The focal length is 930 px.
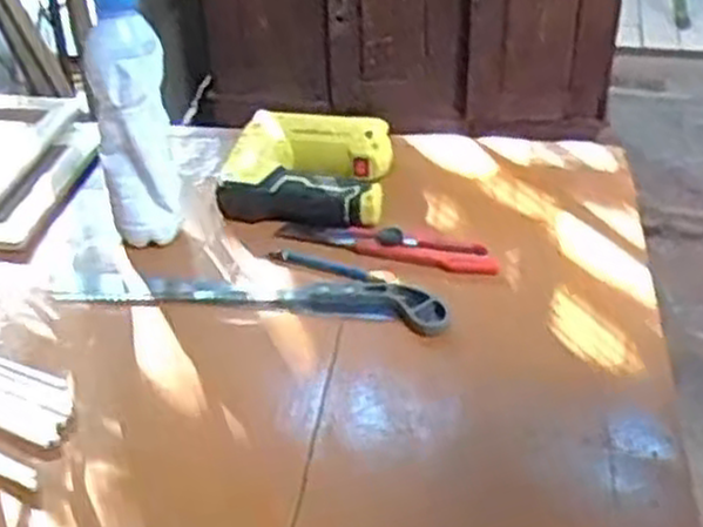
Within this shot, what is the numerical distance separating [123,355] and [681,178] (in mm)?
1925

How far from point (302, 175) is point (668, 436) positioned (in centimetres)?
37.6

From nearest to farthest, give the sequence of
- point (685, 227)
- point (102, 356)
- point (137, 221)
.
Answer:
1. point (102, 356)
2. point (137, 221)
3. point (685, 227)

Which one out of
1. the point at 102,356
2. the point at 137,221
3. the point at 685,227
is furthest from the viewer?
the point at 685,227

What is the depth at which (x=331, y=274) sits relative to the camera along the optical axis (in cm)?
79.7

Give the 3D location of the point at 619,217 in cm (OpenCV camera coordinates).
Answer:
(24.0, -4.1, 85.5)

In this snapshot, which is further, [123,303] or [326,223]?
[326,223]

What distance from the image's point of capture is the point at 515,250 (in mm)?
821

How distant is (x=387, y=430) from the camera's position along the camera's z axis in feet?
2.45

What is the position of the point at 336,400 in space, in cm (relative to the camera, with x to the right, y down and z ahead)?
(-1.2, 10.9, 74.7)

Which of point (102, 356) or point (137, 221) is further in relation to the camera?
point (137, 221)

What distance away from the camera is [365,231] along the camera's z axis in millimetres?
831

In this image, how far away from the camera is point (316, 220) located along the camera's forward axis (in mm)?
846

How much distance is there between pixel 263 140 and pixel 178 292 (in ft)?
0.65

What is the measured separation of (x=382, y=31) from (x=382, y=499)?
5.155 feet

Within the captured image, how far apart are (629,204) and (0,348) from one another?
568 mm

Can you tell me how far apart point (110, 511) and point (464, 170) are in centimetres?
49.3

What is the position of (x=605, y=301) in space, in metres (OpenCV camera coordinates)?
(0.202, 0.030, 0.763)

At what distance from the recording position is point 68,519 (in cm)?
59.2

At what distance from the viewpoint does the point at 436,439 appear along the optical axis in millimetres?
753

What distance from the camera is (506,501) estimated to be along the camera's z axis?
0.75m

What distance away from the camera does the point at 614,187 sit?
910mm
